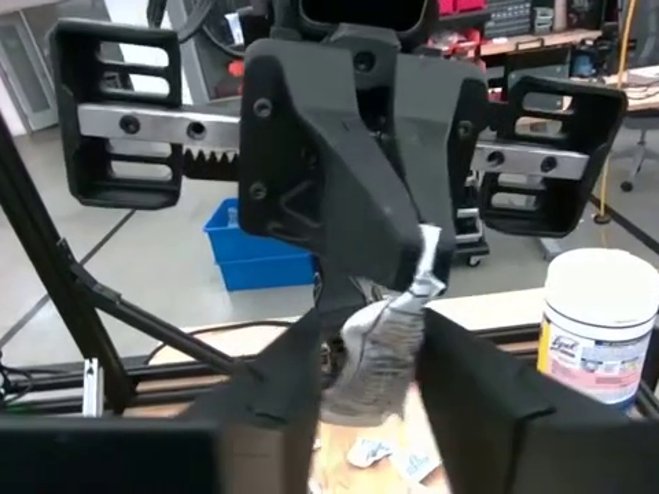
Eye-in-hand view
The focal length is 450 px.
more remote of the crumpled silvery packet at (379, 342) and the point at (19, 188)	the point at (19, 188)
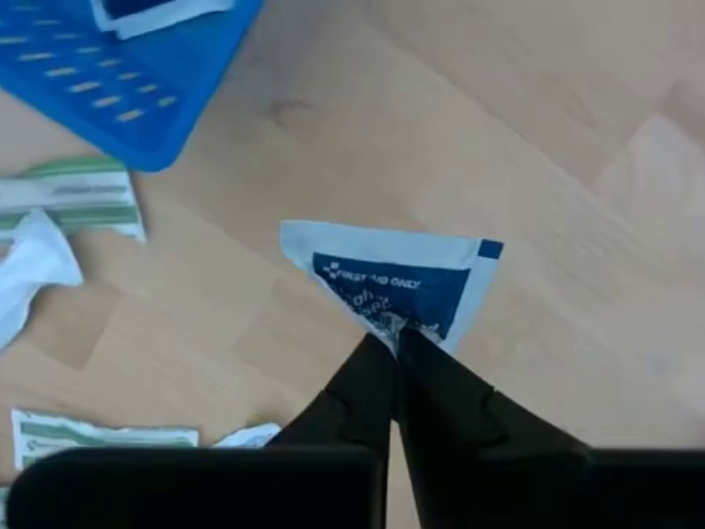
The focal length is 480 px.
more remote of the point at (118, 97) and the table at (607, 132)	the table at (607, 132)
